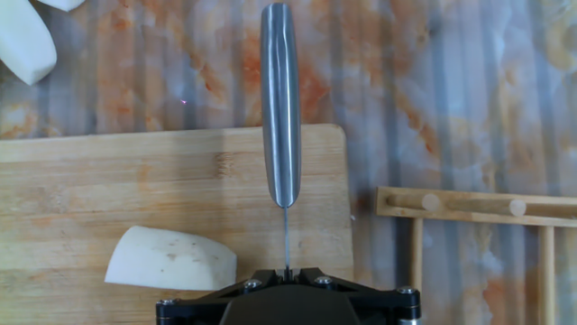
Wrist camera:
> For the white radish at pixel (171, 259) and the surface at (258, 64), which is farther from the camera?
That would be the surface at (258, 64).
